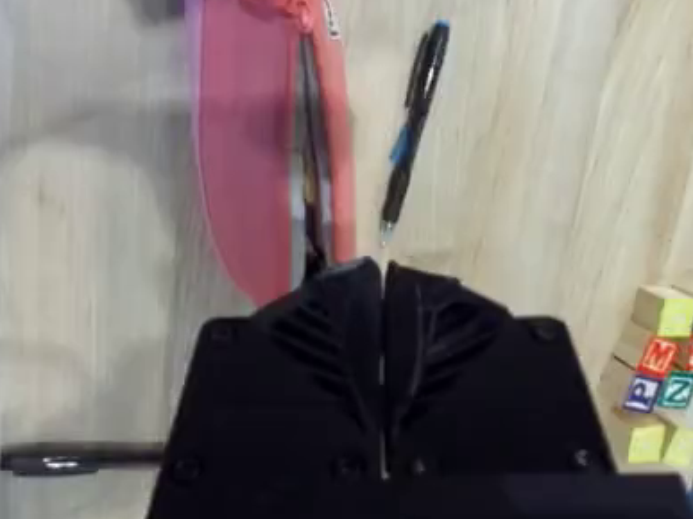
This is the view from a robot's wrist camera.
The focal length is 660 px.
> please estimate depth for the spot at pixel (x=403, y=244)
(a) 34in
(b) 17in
b
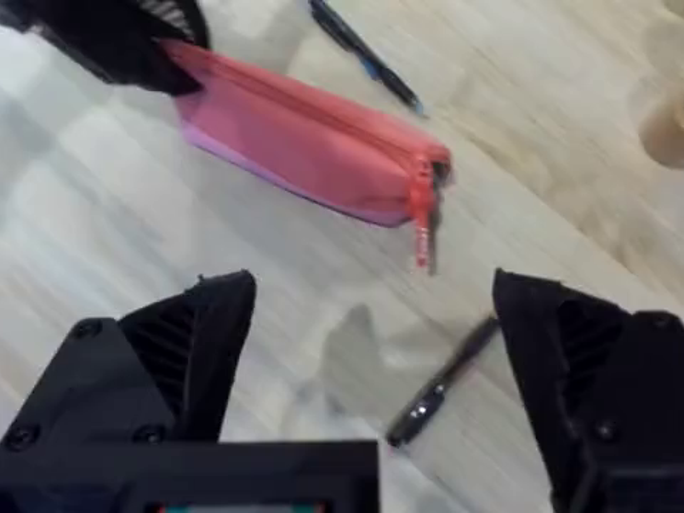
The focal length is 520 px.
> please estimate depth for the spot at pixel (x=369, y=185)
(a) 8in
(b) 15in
b
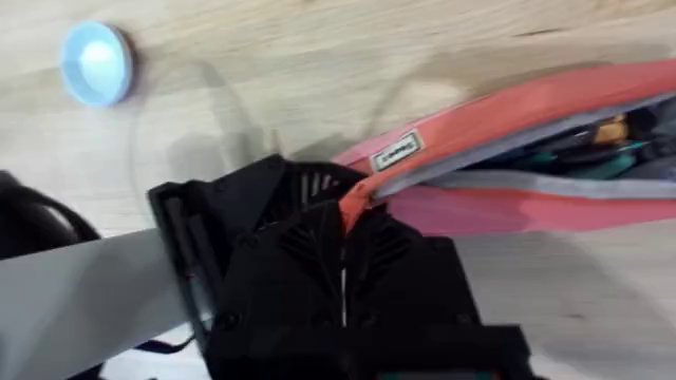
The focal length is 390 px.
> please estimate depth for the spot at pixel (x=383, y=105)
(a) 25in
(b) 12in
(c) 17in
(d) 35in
b
